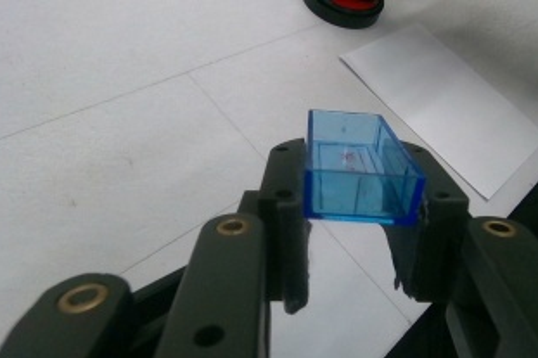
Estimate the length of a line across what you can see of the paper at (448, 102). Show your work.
Real size ≈ 14.7 cm
Opposite edges: (382, 39), (516, 168)
Size in pixels = sqrt((516 - 382)^2 + (168 - 39)^2) = 186 px
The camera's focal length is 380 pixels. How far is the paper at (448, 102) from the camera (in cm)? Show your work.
Depth = focal length * real size / size in pixels = 380 * 14.7 / 186 = 30.0 cm
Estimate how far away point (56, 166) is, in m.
0.18
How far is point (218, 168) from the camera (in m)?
0.21
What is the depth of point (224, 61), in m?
0.25
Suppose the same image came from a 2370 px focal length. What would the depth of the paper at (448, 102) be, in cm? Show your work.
Depth = focal length * real size / size in pixels = 2370 * 14.7 / 186 = 187.3 cm
